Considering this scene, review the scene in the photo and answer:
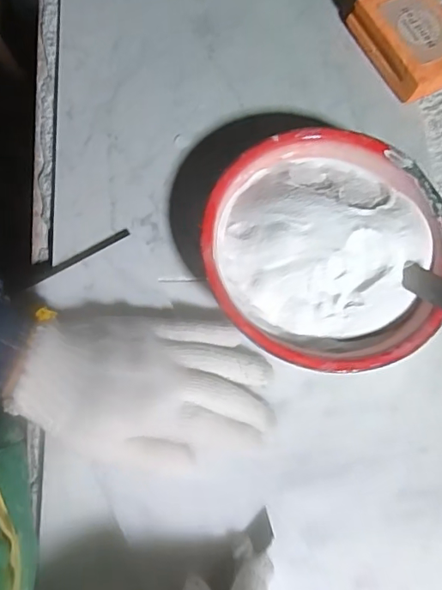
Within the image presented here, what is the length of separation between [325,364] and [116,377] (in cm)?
13.2

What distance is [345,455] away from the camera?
1.225ft

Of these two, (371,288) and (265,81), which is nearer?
(371,288)

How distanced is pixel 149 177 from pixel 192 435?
200 mm

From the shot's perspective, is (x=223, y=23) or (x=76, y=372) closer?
(x=76, y=372)

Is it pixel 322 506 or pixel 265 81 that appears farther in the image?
pixel 265 81

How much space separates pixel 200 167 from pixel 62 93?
141 millimetres

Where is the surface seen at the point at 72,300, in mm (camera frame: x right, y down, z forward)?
(-114, 4, 373)

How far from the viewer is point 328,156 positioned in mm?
381

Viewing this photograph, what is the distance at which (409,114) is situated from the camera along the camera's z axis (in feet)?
1.401

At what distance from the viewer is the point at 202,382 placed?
33.8cm

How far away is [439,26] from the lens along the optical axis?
414 mm

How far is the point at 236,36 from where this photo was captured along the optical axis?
0.425m

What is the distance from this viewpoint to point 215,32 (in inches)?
16.87

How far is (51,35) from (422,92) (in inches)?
12.85

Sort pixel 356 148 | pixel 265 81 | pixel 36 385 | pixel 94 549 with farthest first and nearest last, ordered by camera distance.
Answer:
1. pixel 265 81
2. pixel 356 148
3. pixel 94 549
4. pixel 36 385

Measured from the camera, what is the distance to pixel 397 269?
360mm

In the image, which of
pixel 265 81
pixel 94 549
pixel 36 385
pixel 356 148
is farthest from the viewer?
pixel 265 81

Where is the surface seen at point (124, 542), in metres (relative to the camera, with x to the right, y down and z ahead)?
(-0.066, 0.159, 0.339)

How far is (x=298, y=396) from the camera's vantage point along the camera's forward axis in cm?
37.9

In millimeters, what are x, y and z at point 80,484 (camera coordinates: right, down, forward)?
(-98, 128, 347)

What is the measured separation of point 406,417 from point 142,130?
292 mm

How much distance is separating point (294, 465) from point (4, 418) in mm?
204
